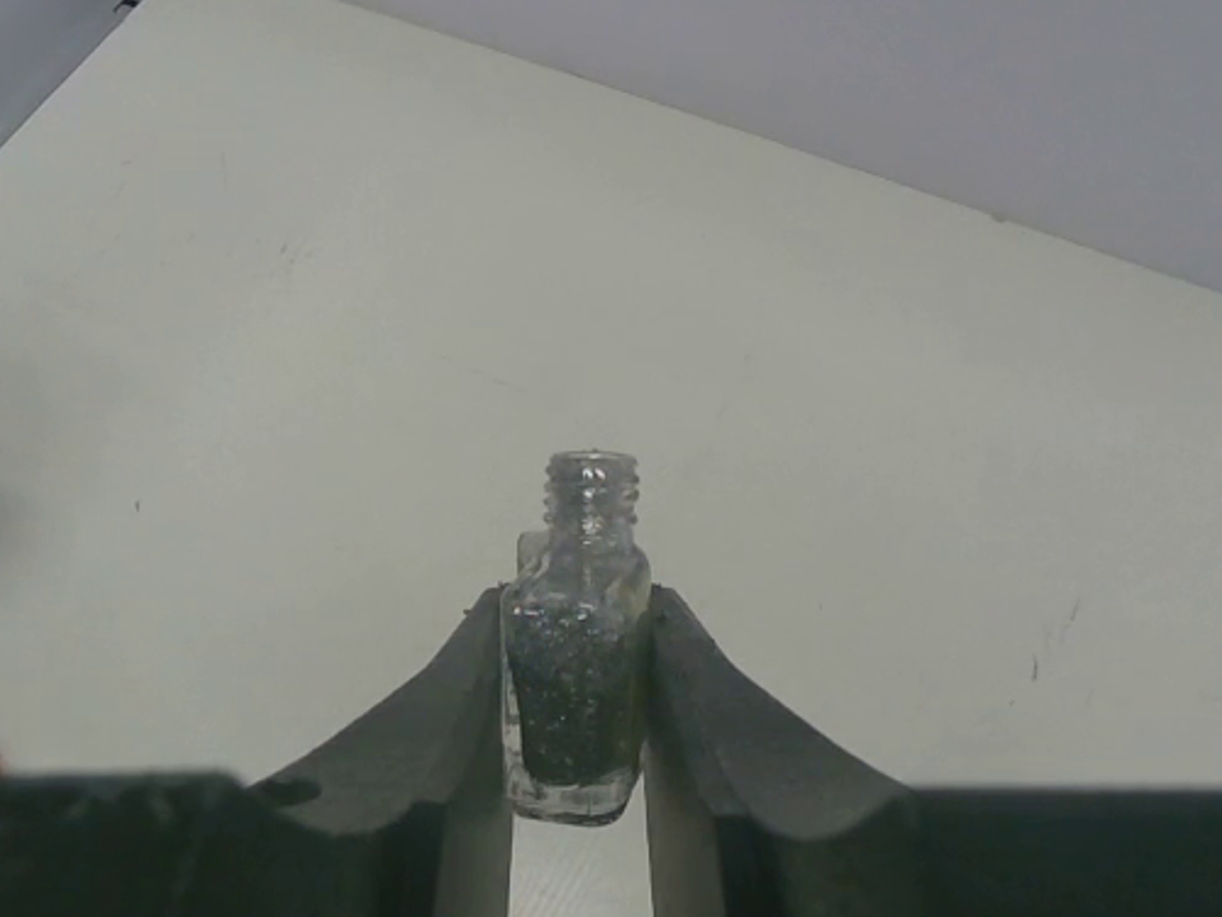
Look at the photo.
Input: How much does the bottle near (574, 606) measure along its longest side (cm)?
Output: 4.7 centimeters
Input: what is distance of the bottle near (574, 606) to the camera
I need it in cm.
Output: 11.7 centimeters
